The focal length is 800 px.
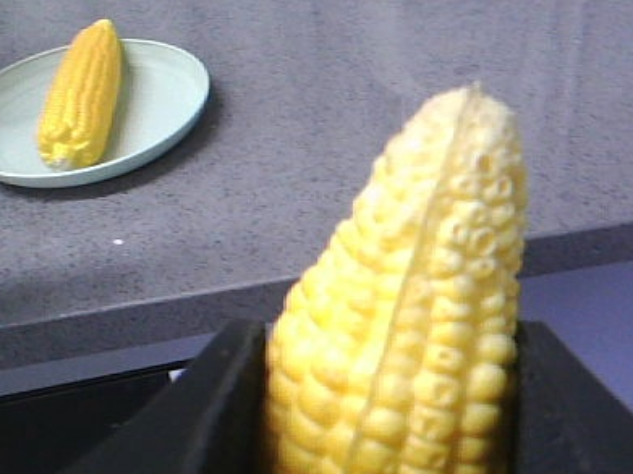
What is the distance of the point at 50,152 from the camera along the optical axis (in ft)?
1.992

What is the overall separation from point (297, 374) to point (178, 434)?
0.068ft

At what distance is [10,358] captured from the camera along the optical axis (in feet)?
1.759

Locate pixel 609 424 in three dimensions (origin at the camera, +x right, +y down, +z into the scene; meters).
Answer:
(0.032, 0.020, 0.086)

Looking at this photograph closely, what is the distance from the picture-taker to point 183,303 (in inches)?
20.54

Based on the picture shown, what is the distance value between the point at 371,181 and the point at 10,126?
0.625 meters

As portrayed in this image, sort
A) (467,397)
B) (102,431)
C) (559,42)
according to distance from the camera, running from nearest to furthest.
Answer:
(467,397)
(102,431)
(559,42)

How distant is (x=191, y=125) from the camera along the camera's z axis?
0.633 metres

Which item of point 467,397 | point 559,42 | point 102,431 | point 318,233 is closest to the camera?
point 467,397

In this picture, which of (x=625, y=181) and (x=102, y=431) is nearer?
(x=625, y=181)

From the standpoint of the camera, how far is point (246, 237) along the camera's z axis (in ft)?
1.834

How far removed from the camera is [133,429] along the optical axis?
0.288ft

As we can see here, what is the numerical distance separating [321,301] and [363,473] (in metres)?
0.022

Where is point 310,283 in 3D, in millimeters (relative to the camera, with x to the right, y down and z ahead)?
(-1, 6, 110)

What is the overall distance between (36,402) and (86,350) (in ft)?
0.353

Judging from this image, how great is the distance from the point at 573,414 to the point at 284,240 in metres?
0.466

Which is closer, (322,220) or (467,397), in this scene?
(467,397)

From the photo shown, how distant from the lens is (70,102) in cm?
62.4

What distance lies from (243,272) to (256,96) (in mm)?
220

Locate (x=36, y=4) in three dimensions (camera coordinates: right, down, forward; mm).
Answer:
(-298, -251, 871)

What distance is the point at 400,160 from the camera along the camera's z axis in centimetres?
10.0

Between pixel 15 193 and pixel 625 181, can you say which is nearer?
pixel 625 181

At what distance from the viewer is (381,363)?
3.89 inches
